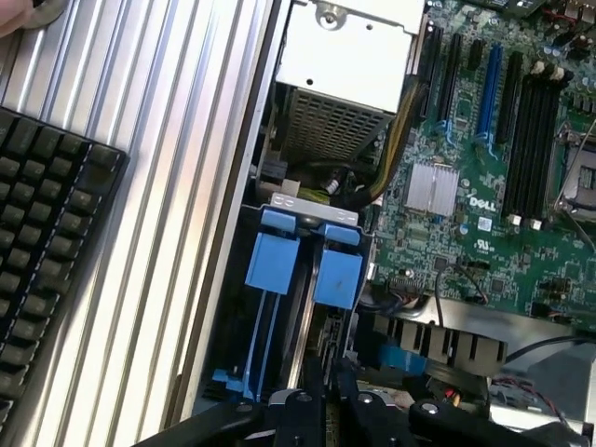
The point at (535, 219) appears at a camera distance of 0.325m.
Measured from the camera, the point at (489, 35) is 0.350m away.
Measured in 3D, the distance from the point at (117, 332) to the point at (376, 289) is 0.229m.
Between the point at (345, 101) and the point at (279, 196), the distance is 0.056m.
